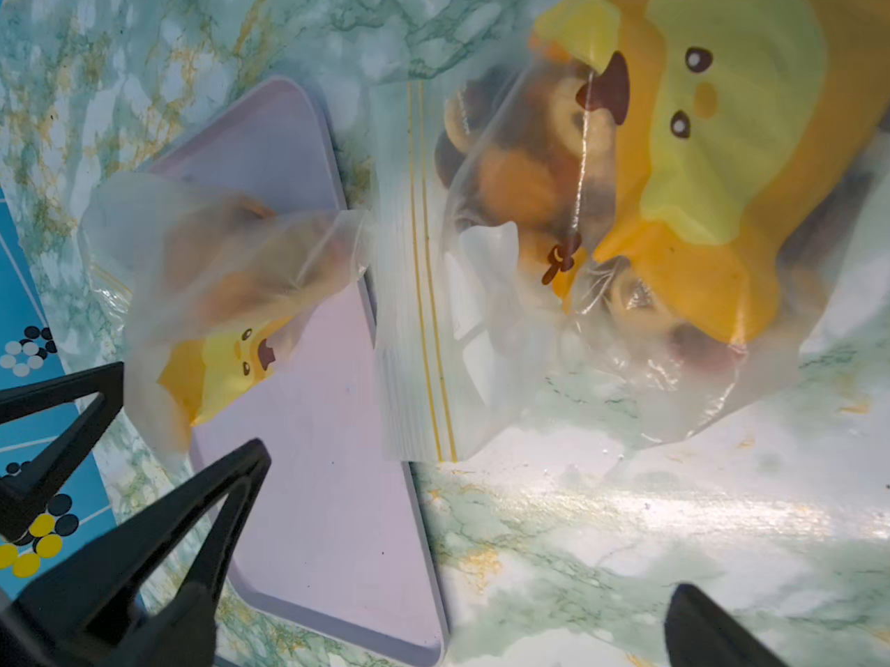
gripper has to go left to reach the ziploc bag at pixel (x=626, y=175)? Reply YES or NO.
NO
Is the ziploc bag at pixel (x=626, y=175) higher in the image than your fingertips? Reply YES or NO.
YES
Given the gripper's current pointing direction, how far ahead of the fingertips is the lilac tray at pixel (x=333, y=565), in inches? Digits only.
7.6
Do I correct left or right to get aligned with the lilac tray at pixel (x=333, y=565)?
left
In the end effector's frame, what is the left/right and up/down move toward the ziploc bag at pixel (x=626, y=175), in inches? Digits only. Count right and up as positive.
[2.4, 2.6]
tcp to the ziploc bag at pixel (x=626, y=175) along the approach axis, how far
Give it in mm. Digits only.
93
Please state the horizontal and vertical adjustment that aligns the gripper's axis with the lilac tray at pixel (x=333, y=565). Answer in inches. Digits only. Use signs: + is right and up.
[-3.0, -8.7]
